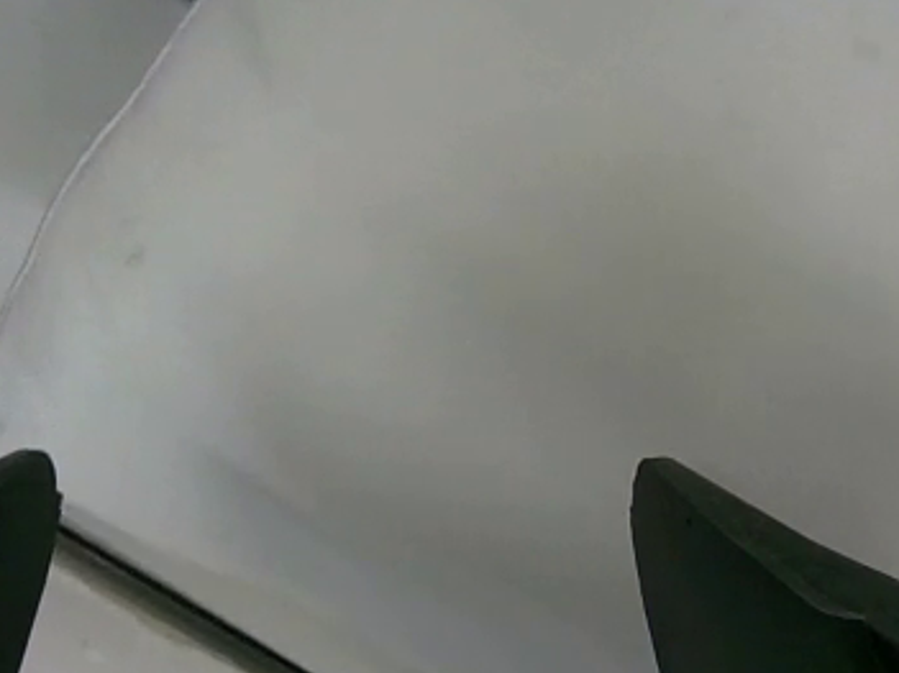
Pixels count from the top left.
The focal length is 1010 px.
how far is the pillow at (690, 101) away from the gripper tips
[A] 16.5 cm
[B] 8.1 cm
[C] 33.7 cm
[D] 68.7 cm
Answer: B
